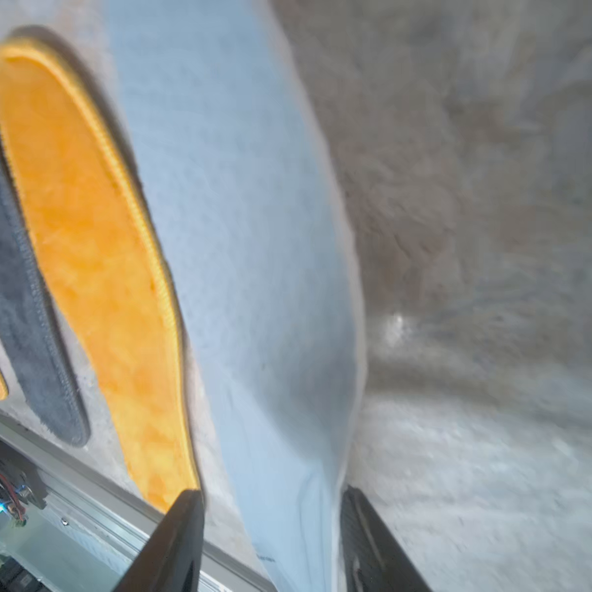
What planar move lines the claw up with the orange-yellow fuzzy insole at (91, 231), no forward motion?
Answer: 0.073 meters to the left; 0.056 meters up.
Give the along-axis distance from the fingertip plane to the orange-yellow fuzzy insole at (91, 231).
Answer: 0.071 meters.
